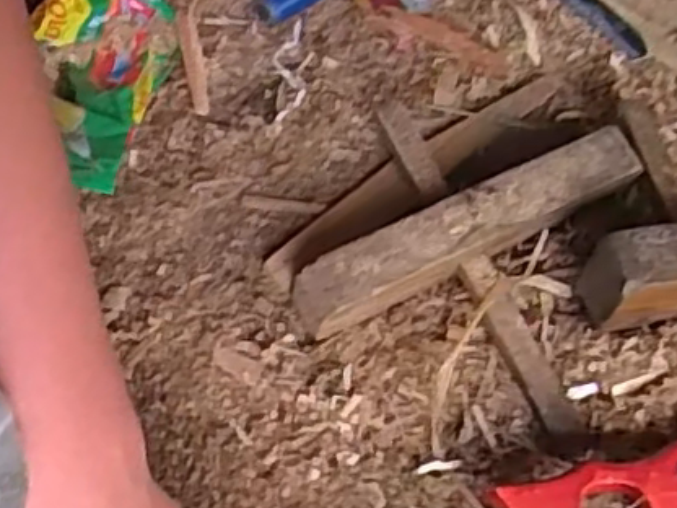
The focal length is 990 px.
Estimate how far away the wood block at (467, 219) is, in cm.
51.0
